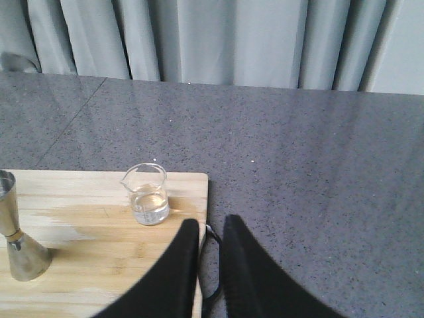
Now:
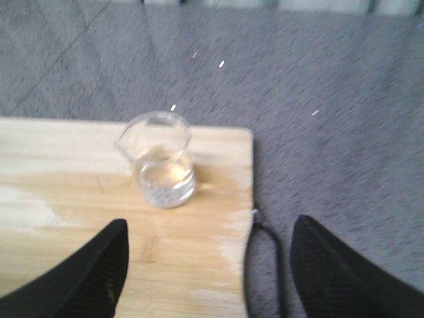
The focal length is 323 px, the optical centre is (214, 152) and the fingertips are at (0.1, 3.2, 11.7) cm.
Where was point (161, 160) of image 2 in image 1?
[148, 193]
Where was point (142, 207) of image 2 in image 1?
[134, 225]
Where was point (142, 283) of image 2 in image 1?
[135, 269]
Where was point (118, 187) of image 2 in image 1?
[118, 213]
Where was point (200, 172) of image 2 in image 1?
[172, 202]
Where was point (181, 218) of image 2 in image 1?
[160, 231]
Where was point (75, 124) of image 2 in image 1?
[86, 173]
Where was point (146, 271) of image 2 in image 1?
[138, 263]
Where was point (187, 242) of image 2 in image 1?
[164, 244]
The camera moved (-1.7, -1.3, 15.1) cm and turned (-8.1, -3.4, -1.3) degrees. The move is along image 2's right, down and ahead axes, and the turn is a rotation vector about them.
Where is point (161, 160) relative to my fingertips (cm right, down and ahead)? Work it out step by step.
In image 1: (148, 193)
Lens distortion: small
Without the rotation = (148, 193) rotated by (8.1, 3.4, 1.3) degrees = (168, 146)
Disparity in y = 146 − 160 = -14 px
Pixels from centre = 146 − 152 = -6 px
Depth = (focal length × move down − pixels from centre × move ahead) ÷ disparity = (323 × (-1.3) − (-6) × 15.1) ÷ (-14) = (-419.9 − (-90.6)) ÷ (-14) = -329.3 ÷ (-14) = 23.5 cm
Right of the camera = (x − centre x) × depth ÷ focal length = (161 − 214) × 23.5 ÷ 323 = -3.9 cm
Down from the camera = (y − centre y) × depth ÷ focal length = (160 − 152) × 23.5 ÷ 323 = 0.6 cm
From the fingertips = (right, down, depth) − fingertips = (-3.9, 0.6, 23.5) − (0.1, 3.2, 11.7) = (-4.0, -2.6, 11.8) cm
Would closing now pinch that exact spot? no
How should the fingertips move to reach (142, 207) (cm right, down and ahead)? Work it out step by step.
In image 1: (134, 225)
Lens distortion: small
Without the rotation = (134, 225) rotated by (8.1, 3.4, 1.3) degrees = (154, 176)
Disparity in y = 176 − 207 = -31 px
Pixels from centre = 176 − 152 = 24 px
Depth = (focal length × move down − pixels from centre × move ahead) ÷ disparity = (323 × (-1.3) − 24 × 15.1) ÷ (-31) = (-419.9 − 362.4) ÷ (-31) = -782.3 ÷ (-31) = 25.2 cm
Right of the camera = (x − centre x) × depth ÷ focal length = (142 − 214) × 25.2 ÷ 323 = -5.6 cm
Down from the camera = (y − centre y) × depth ÷ focal length = (207 − 152) × 25.2 ÷ 323 = 4.3 cm
From the fingertips = (right, down, depth) − fingertips = (-5.6, 4.3, 25.2) − (0.1, 3.2, 11.7) = (-5.7, 1.1, 13.5) cm
Would closing now pinch that exact spot? no
